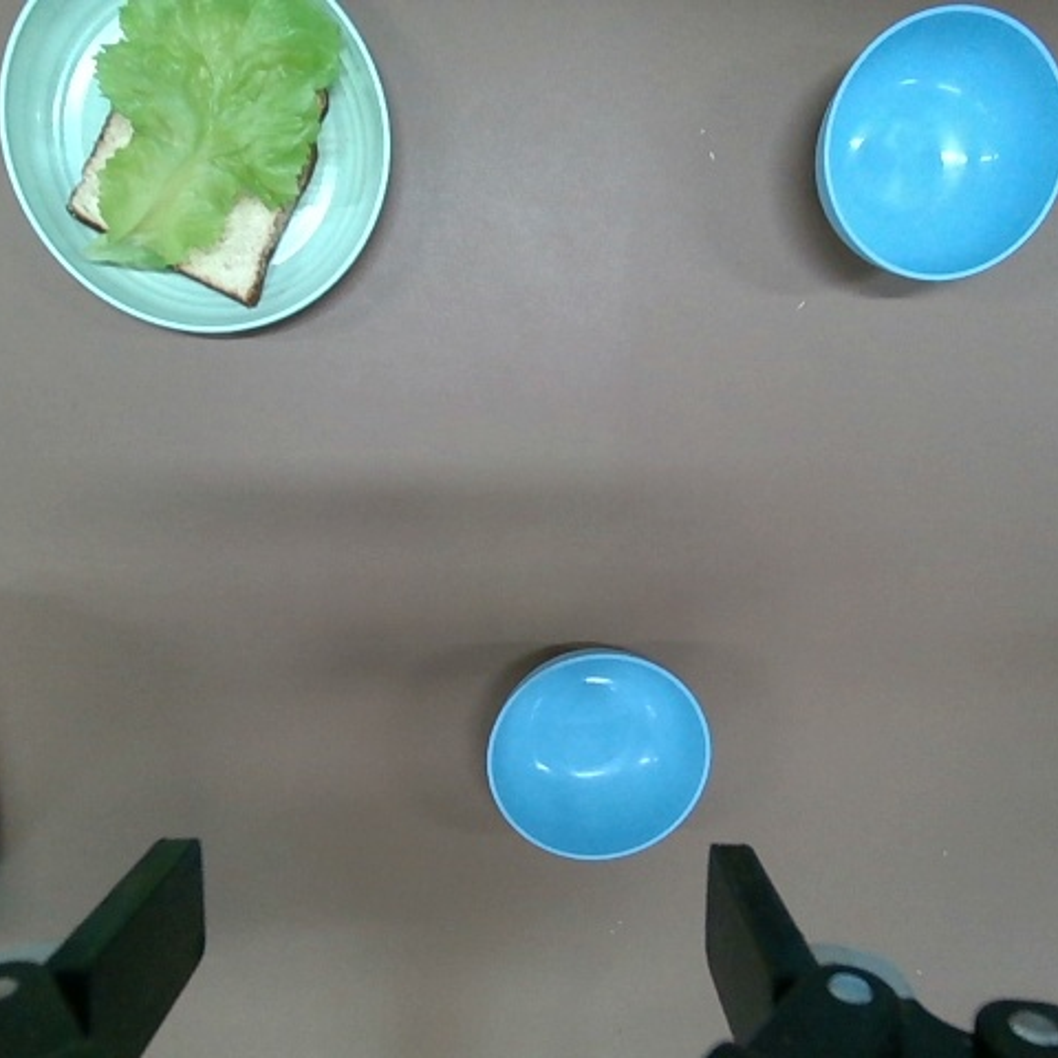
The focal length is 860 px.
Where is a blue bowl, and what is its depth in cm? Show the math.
Location: (944, 133)
Edges: (838, 89), (1055, 197)
Size in pixels = √((1055 − 838)² + (197 − 89)²) = 242 px
Real size ≈ 13.3 cm
Distance from the camera = focal length × real size / size in pixels = 860 × 13.3 / 242 = 47.3 cm
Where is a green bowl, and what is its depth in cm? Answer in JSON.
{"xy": [54, 109], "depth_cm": 45.9}
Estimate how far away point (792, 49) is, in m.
0.48
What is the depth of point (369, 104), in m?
0.46
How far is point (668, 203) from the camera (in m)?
0.49
